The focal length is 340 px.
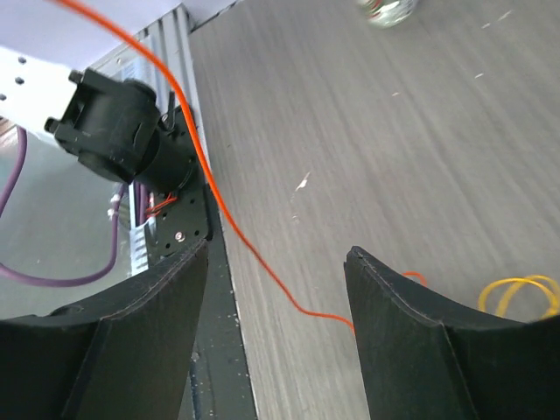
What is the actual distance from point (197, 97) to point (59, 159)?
276 mm

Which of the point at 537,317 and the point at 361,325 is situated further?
the point at 537,317

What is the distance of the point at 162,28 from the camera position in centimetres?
55.0

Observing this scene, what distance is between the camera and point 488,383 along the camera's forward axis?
53 mm

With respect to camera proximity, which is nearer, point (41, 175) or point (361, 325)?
point (361, 325)

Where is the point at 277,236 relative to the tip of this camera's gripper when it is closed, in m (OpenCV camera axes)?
(-0.001, 0.009, 0.188)

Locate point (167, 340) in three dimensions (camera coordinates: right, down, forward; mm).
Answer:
(-33, 38, 100)

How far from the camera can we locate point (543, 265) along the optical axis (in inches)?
9.46

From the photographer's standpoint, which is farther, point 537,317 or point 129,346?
point 537,317

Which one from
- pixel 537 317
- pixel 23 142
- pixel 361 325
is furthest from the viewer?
pixel 23 142

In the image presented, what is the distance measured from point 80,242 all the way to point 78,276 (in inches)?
1.85

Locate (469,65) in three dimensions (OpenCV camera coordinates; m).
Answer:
(0.173, -0.133, 0.311)

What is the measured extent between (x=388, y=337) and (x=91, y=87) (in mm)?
309

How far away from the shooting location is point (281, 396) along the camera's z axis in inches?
11.29

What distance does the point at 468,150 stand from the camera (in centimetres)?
28.8

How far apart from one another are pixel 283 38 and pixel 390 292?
0.41m

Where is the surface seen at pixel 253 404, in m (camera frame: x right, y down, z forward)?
(-0.024, 0.169, 0.294)

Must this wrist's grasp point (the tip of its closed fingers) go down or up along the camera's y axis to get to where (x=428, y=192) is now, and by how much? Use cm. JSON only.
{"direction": "up", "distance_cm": 3.3}

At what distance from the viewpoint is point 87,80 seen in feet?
0.94

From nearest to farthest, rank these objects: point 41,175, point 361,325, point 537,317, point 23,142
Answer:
point 361,325 → point 537,317 → point 23,142 → point 41,175

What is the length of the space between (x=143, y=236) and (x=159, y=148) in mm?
119

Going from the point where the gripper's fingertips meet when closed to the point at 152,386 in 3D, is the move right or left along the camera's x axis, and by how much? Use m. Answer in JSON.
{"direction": "left", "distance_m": 0.031}

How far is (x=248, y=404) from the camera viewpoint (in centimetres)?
29.6

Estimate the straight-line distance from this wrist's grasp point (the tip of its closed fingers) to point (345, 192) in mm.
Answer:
187

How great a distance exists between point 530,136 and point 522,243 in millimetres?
88

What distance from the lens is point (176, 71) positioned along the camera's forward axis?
1.620 feet

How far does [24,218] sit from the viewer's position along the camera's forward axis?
539mm
